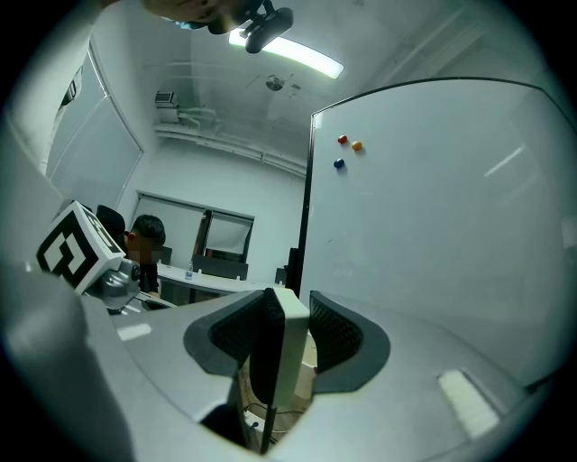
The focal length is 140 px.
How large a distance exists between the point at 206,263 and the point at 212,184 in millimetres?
1246

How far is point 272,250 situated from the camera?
86.80 inches

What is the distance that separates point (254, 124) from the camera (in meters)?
2.105

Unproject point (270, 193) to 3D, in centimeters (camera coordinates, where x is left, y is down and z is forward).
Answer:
(33.5, -59.1, 233.5)

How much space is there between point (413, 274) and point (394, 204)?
0.456 feet

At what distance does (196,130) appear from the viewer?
5.535 feet

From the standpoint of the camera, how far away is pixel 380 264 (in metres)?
0.224

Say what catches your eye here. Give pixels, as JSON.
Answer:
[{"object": "eraser", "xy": [281, 356]}]

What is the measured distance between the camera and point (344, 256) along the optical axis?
27.2 cm

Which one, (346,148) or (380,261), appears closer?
(380,261)

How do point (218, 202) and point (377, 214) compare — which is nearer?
point (377, 214)

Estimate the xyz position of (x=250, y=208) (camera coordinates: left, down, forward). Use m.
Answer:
(0.641, -0.303, 2.185)

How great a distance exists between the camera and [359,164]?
0.306 metres

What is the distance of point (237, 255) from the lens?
7.277 ft

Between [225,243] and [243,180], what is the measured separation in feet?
3.615

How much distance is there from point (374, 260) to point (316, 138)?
434 mm

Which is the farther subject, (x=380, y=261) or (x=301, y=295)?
(x=301, y=295)

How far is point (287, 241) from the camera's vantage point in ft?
7.577
